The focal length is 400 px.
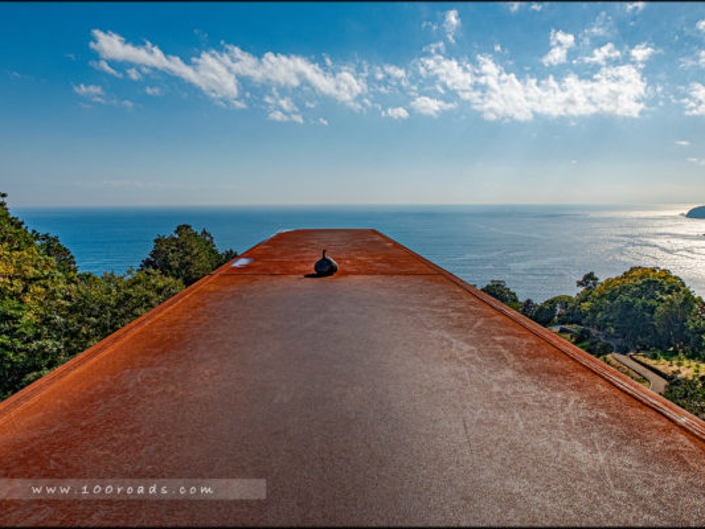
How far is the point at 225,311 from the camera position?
4.32 metres

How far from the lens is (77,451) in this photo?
2.27 m

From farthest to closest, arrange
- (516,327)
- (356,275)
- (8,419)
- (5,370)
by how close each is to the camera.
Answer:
(5,370), (356,275), (516,327), (8,419)

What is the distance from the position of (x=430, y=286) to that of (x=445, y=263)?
7674 cm

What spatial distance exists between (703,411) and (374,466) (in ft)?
57.3

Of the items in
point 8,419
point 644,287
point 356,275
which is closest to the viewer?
point 8,419

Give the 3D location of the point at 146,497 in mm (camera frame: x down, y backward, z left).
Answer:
(1244, -2072, 1103)

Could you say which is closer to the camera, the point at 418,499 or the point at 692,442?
the point at 418,499

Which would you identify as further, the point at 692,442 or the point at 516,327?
the point at 516,327

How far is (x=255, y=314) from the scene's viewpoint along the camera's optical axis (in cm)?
425

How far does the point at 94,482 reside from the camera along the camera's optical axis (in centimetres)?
213

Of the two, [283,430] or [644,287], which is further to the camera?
[644,287]

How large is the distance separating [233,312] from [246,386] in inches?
60.4

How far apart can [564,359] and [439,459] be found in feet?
5.49

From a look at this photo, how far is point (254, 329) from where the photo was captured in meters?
3.83

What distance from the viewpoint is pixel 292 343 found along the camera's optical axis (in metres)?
3.57

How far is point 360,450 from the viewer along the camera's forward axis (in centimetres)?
240

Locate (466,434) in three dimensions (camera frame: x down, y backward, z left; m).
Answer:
(1.05, -2.55, -0.69)

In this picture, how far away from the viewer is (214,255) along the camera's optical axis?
117 feet

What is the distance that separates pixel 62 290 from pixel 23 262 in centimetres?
197

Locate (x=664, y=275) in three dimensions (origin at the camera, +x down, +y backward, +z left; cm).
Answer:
(122, -4454, -3231)

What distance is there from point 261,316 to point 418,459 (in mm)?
2328

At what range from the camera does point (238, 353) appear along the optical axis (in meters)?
3.33
